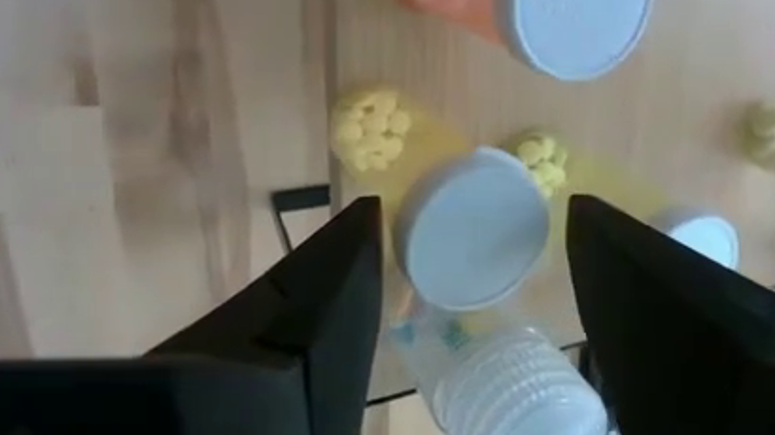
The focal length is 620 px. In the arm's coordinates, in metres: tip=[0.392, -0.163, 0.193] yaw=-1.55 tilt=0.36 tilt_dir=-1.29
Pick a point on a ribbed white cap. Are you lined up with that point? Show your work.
Ribbed white cap: at (475, 231)
Spot straight below the gripper: (490, 232)
Offset right in the image ≈ -0.005 m
Offset up in the image ≈ 0.004 m
Image right, in the arm's axes = (cos(yaw), sin(yaw)) = (cos(-1.55), sin(-1.55)) = (0.021, -1.000)
Image up, in the arm's axes = (-sin(yaw), cos(yaw)) = (1.000, 0.021)
Move = offset right × image right + offset up × image up = -0.005 × (0.021, -1.000) + 0.004 × (1.000, 0.021) = (0.004, 0.005) m
Goal = tip + move = (0.392, -0.163) + (0.004, 0.005) = (0.396, -0.158) m
Distance to move = √(0.004² + 0.005²) = 0.006 m
Lined up (within 0.02 m)? 0.006 < 0.02, so yes
